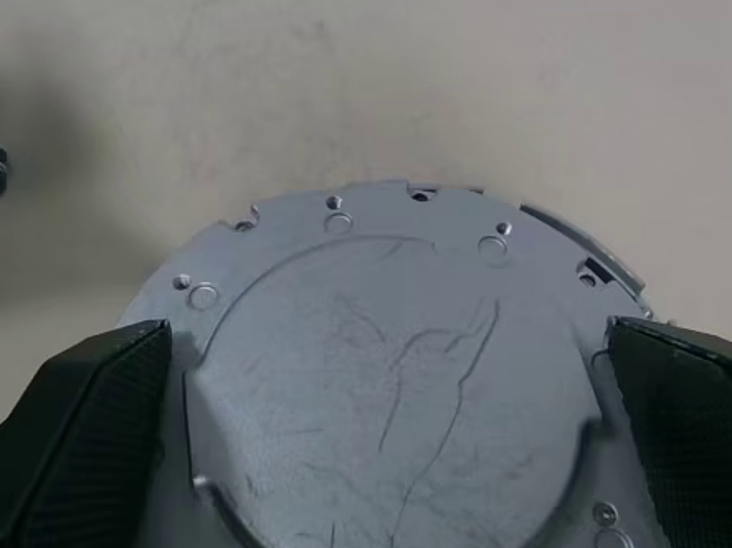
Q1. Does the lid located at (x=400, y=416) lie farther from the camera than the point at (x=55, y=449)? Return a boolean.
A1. True

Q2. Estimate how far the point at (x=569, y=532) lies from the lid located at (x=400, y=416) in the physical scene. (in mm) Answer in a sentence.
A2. A straight line from the lid located at (x=400, y=416) to the point at (x=569, y=532) would be 26 mm long.

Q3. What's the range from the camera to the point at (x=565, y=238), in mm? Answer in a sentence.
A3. The distance from the camera to the point at (x=565, y=238) is 113 mm.

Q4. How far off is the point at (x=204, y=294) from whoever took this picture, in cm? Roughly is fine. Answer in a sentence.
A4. In camera coordinates, the point at (x=204, y=294) has a depth of 10 cm.

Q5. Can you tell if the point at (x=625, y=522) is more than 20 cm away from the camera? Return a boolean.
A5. False

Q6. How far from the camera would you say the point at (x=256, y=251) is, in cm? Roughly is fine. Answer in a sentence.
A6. Relative to the camera, the point at (x=256, y=251) sits at a depth of 11 cm.

